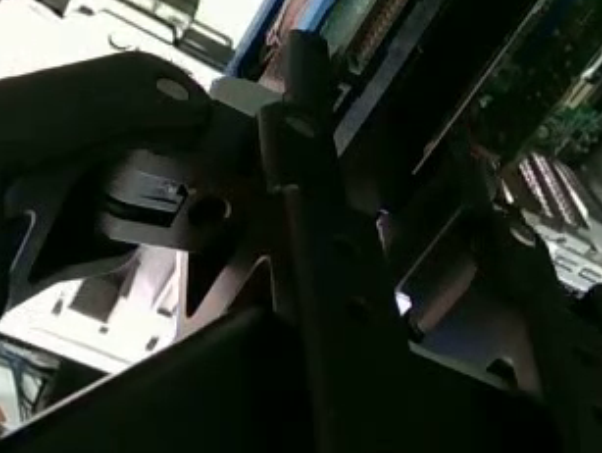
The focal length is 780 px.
What distance separates the spot at (x=402, y=153) from the camera, in centimetres?
about 13.8cm

Does the spot at (x=550, y=63) lie farther from the camera than the spot at (x=100, y=314)?
no

How far is the spot at (x=146, y=40) away from the spot at (x=100, y=314), in centimetres?
about 31.4cm

Calculate the distance from the spot at (x=426, y=50) to the spot at (x=199, y=291). (in centimetres)
about 5.6cm

Which would the camera see as farther away: the spot at (x=426, y=50) or the spot at (x=146, y=40)?
the spot at (x=146, y=40)

What's the camera's distance to the spot at (x=199, y=291), in centimetres?
about 11.2cm

How far is the spot at (x=104, y=8) from where the picture was taken, in centimetres?
about 29.9cm

